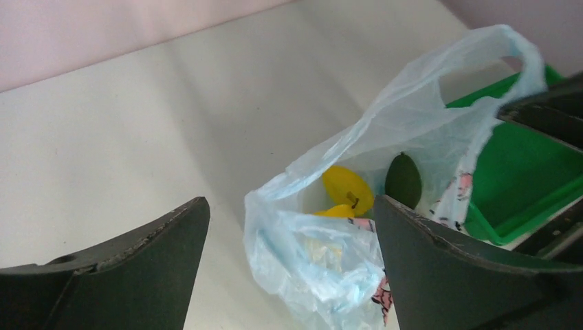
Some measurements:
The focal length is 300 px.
finger-to-dark green fruit at (403,177) gap ... 381 millimetres
the yellow fruit at (346,187) lateral offset from the fingertips ... 86 millimetres to the right
forward reach from the fingertips to the yellow fruit at (346,187) ... 195 millimetres
